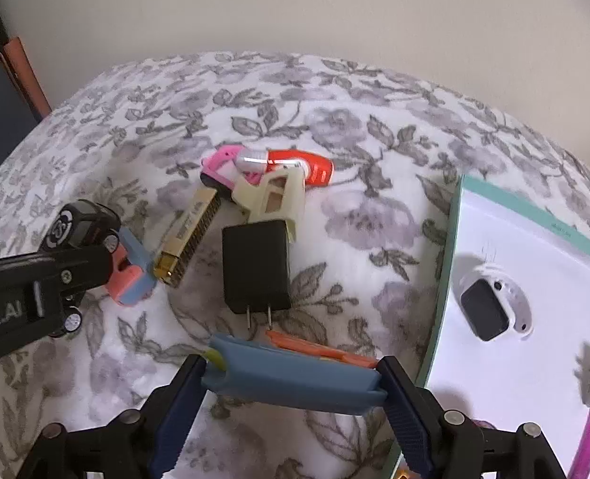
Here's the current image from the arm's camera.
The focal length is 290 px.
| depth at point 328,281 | 193 millimeters |
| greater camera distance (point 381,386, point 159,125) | point 159,125 |
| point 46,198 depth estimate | 285 millimeters |
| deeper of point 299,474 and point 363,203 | point 363,203 |
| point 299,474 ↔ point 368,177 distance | 229 millimeters |
